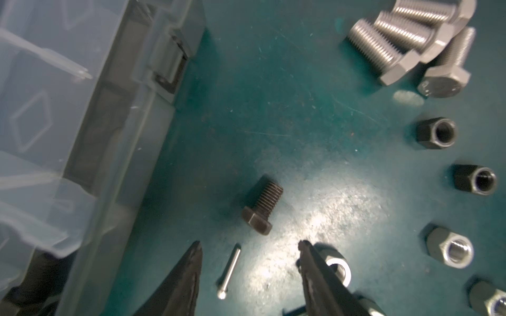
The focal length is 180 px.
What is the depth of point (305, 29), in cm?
13.8
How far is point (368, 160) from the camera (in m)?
0.140
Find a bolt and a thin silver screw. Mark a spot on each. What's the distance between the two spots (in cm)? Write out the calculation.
Bolt: pixel (394, 64), depth: about 12.7 cm
Thin silver screw: pixel (412, 35), depth: about 12.8 cm
Difference across the image: about 2.4 cm
Depth difference = 12.8 - 12.7 = 0.1 cm
Straight-line distance = sqrt(difference across the image^2 + depth difference^2) = sqrt(2.4^2 + 0.1^2) = 2.4 cm
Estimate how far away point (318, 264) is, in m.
0.074
